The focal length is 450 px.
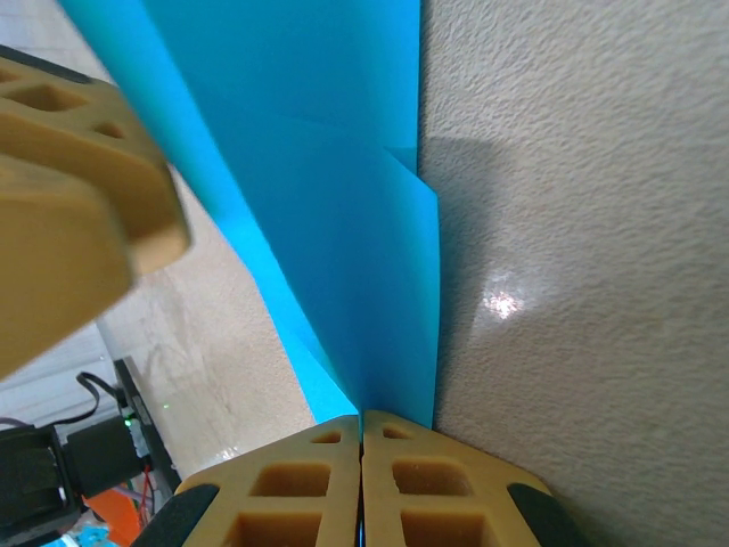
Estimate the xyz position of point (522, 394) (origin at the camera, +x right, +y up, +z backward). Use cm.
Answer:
(2.3, -1.8, -6.3)

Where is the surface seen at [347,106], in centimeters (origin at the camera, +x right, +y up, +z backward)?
(-0.2, 2.4, -6.5)

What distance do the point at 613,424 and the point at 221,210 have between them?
2.40 inches

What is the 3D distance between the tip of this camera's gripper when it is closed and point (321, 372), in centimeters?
1.8

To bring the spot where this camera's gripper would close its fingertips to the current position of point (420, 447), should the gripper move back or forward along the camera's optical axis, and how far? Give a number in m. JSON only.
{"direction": "back", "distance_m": 0.019}

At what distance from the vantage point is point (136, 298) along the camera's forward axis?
314mm

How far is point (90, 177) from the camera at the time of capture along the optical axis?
0.067 metres

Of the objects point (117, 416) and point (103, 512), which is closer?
point (117, 416)

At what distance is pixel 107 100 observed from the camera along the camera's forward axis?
0.259 ft

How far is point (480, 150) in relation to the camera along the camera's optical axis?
59mm

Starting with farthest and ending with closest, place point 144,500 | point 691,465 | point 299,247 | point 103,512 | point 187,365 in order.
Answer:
point 103,512, point 144,500, point 187,365, point 299,247, point 691,465

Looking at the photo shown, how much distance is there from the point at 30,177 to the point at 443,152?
5.2 cm

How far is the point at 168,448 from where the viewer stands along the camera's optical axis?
1.274 ft

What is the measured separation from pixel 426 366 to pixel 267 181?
39 millimetres

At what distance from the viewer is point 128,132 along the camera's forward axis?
71 mm

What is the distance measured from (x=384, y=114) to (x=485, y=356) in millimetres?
38

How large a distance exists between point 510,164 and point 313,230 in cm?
3.1

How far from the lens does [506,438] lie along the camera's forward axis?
2.67 inches

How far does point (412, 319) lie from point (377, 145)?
0.028m

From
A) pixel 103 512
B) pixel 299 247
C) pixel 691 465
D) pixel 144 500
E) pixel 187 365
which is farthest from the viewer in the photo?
pixel 103 512

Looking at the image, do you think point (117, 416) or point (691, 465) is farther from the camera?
point (117, 416)

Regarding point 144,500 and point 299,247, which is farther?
point 144,500

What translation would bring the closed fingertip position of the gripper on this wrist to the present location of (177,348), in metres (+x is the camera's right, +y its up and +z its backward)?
(-0.102, -0.009, -0.152)

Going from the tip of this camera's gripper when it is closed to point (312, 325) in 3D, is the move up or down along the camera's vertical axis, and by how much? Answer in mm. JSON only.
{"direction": "up", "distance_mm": 24}

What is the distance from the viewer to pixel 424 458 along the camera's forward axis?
72mm

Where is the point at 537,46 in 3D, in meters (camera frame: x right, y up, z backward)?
(0.019, 0.025, -0.049)

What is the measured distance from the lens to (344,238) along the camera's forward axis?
0.071 m
